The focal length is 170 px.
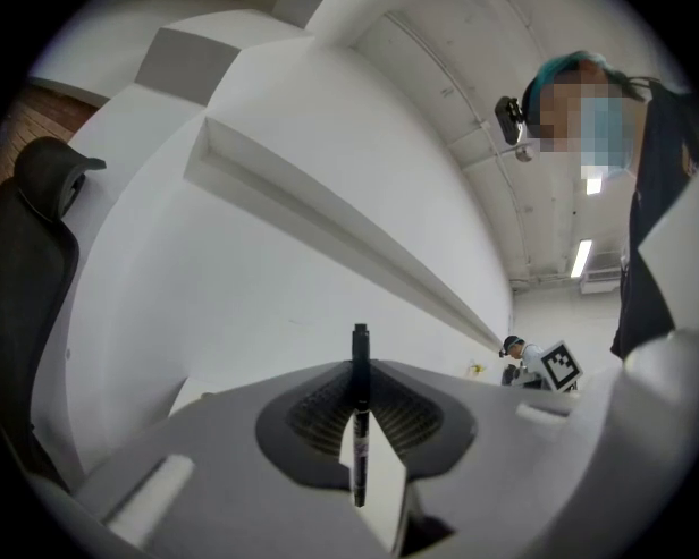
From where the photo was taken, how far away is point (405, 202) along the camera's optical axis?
767 mm

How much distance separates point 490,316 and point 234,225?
2.350 metres

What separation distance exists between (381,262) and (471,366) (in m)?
1.755

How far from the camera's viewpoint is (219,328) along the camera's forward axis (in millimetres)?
445

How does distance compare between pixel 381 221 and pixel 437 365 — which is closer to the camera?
pixel 381 221

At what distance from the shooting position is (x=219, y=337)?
0.441m

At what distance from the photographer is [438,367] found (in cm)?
112.2

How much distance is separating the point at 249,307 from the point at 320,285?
0.271 m

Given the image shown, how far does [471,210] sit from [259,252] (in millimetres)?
1988

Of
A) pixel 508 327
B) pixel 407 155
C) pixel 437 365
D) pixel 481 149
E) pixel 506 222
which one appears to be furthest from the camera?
pixel 508 327

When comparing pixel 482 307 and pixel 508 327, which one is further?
pixel 508 327

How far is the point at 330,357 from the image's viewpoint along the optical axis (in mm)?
649

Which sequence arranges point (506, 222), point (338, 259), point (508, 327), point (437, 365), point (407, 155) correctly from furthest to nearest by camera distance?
point (508, 327) > point (506, 222) > point (437, 365) > point (407, 155) > point (338, 259)

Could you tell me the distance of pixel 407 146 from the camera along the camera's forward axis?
0.886 meters

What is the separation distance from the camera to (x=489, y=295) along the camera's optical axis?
1613mm

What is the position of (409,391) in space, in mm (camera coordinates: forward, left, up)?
(69, -28, -53)

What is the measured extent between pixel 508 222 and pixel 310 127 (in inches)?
114.54

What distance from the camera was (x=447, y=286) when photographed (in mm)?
932

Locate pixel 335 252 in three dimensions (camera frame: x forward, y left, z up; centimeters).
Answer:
(70.8, 5.9, 11.4)

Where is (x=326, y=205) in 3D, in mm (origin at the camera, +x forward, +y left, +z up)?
(612, 88, 278)

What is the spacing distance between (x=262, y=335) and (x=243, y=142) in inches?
24.57

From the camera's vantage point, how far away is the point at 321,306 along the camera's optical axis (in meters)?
0.653
